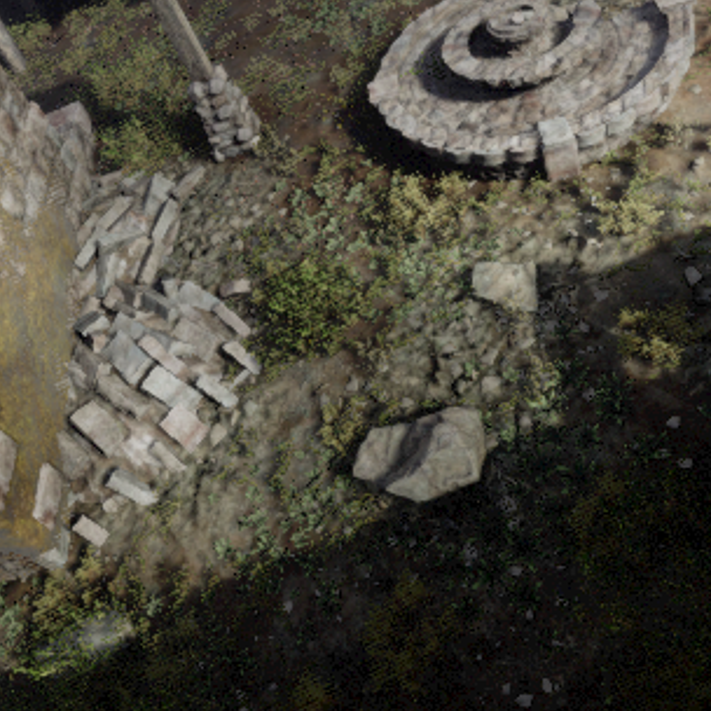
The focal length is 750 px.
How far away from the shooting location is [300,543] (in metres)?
7.71

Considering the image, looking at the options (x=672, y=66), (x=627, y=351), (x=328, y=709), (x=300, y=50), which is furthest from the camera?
(x=300, y=50)

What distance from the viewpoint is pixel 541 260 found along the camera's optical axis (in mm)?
8476

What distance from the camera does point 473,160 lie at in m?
9.09

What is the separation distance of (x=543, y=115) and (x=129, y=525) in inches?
270

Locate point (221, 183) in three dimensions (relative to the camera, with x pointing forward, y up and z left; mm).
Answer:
(11201, 2683, 2087)

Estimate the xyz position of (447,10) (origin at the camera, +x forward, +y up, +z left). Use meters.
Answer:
(10.87, 5.26, -1.40)

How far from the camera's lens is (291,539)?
775cm

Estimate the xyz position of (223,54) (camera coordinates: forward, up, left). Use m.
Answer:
(13.27, 5.65, 2.48)

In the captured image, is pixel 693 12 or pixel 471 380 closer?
pixel 471 380

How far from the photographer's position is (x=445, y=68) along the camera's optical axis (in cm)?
1024

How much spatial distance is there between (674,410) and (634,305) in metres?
1.22

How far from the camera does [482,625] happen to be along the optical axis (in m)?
6.75

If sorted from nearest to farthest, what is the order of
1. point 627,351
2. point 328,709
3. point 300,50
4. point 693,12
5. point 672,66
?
point 328,709 → point 627,351 → point 672,66 → point 693,12 → point 300,50

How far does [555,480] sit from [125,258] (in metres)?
6.68

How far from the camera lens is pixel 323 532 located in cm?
771

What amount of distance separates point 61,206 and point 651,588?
8.71 meters

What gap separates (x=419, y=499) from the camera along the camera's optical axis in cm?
726

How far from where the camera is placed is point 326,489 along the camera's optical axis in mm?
7938

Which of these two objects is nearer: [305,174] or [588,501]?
[588,501]

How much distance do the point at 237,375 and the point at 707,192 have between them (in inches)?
224

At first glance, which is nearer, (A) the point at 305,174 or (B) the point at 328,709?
(B) the point at 328,709

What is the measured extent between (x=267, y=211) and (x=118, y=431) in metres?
3.69
